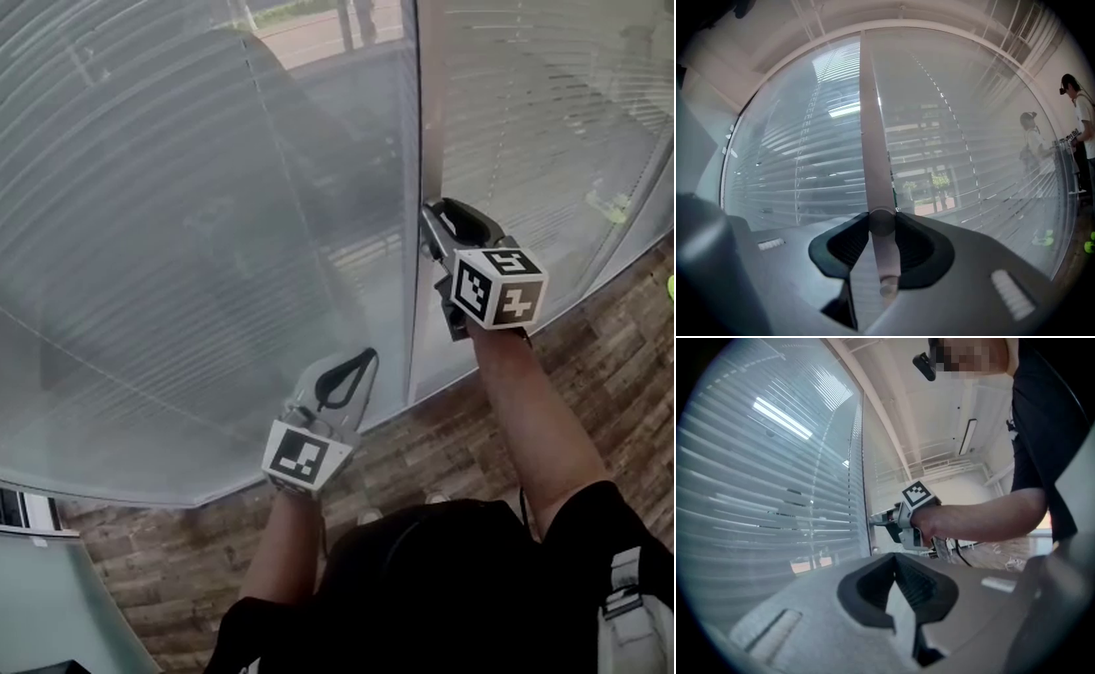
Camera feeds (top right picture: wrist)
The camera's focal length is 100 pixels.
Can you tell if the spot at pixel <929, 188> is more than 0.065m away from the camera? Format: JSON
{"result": true}
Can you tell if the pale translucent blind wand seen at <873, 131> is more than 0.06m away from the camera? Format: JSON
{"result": true}
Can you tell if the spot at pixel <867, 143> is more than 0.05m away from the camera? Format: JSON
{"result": true}
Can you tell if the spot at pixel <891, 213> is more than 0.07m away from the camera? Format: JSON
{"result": true}
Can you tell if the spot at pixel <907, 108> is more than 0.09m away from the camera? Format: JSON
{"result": true}
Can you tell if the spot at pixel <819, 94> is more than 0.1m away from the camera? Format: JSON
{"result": true}
